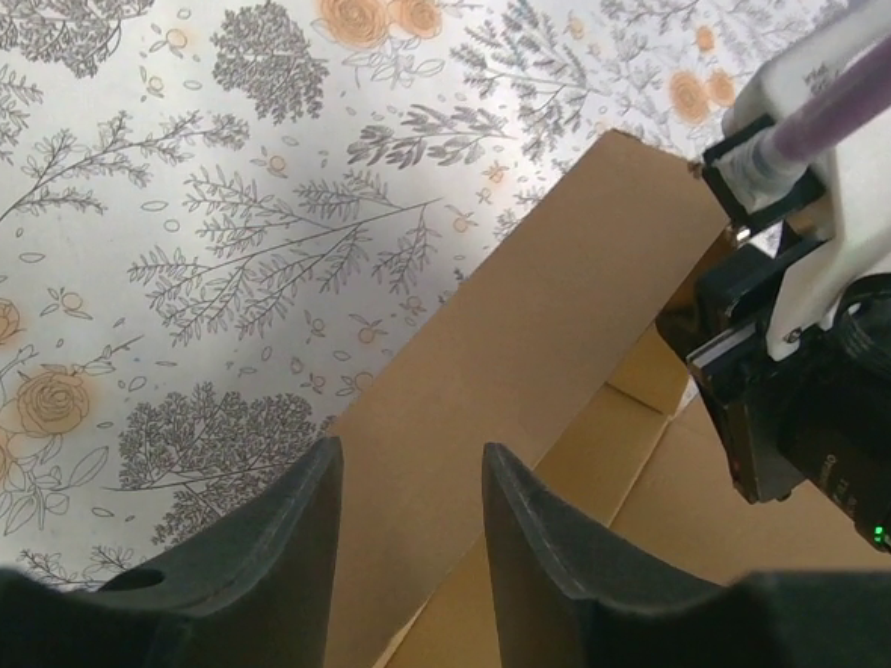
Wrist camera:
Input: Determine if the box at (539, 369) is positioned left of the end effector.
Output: no
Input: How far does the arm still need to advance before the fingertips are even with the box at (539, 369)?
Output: 0.069 m ahead.
